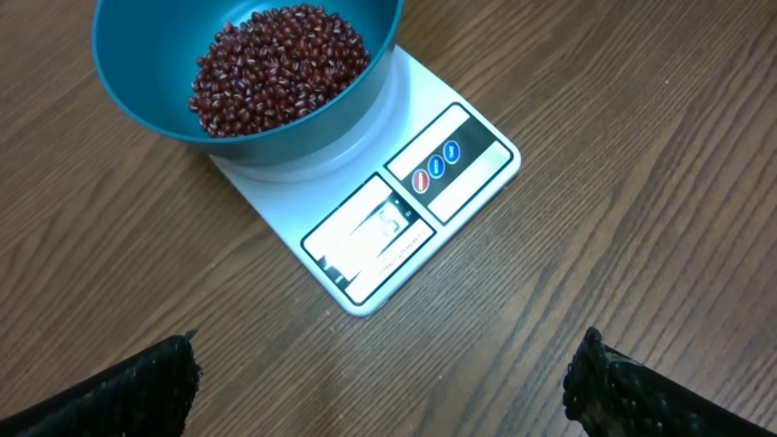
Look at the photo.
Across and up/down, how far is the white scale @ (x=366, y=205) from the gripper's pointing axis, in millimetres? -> Shift 15 millimetres left and 31 millimetres down.
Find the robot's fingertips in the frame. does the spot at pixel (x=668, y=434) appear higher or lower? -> In the frame, the spot at pixel (x=668, y=434) appears lower than the robot's fingertips.
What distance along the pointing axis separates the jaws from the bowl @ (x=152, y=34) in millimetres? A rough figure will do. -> 193 millimetres from the fingertips.
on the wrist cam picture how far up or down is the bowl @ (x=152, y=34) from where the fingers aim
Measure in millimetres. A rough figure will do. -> 69 millimetres up in the tool frame.
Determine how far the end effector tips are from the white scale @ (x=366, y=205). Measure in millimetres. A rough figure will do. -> approx 163 millimetres
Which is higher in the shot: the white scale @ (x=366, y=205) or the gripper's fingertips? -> In the shot, the white scale @ (x=366, y=205) appears higher than the gripper's fingertips.
